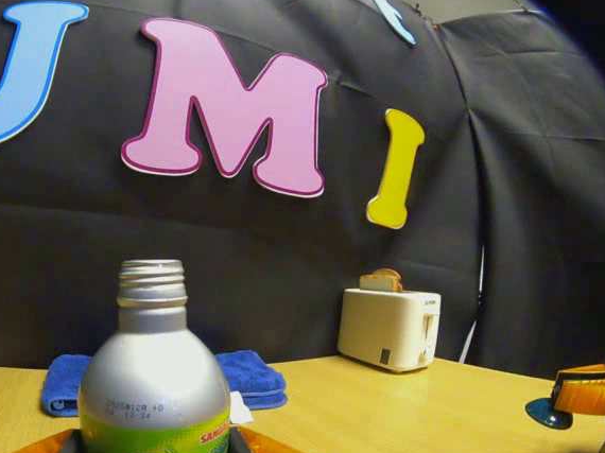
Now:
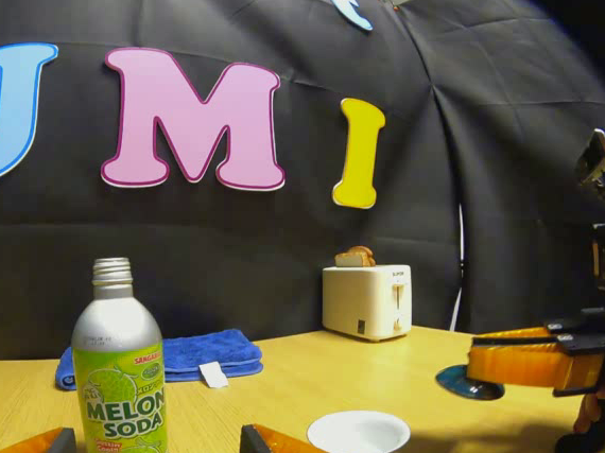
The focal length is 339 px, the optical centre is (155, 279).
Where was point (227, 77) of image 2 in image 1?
[274, 67]
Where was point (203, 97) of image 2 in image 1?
[247, 83]
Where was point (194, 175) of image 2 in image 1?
[230, 169]
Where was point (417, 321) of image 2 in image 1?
[438, 353]
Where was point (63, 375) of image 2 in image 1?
[52, 397]
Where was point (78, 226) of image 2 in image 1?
[86, 214]
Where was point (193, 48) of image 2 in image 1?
[239, 31]
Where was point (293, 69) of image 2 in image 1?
[340, 70]
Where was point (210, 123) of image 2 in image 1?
[252, 113]
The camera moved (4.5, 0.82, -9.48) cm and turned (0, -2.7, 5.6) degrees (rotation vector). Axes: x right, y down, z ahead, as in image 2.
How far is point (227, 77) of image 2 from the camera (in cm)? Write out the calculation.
In image 1: (274, 67)
Lens distortion: too large to triangulate
Estimated depth ≈ 54.5 cm
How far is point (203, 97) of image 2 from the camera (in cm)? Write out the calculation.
In image 1: (247, 83)
Lens distortion: too large to triangulate
Estimated depth ≈ 54.5 cm
